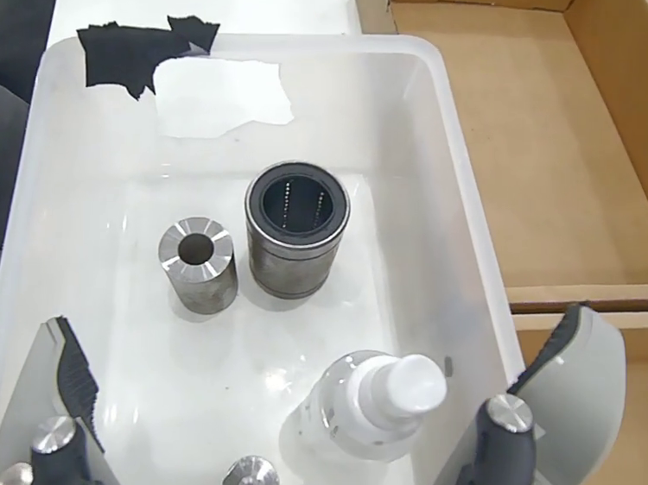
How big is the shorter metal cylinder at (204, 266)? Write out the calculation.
Real size ~ 5.5 cm
Endpoints: (179, 221), (226, 306)
Apparent size = sqrt((226 - 179)**2 + (306 - 221)**2) = 97 px
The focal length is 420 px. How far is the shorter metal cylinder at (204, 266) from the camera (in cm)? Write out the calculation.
Depth = focal length * real size / apparent size = 420 * 5.5 / 97 = 23.8 cm
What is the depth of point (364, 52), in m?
0.211
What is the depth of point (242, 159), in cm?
27.9
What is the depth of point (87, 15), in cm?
34.2
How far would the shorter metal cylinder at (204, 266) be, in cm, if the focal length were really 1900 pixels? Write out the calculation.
Depth = focal length * real size / apparent size = 1900 * 5.5 / 97 = 107.7 cm
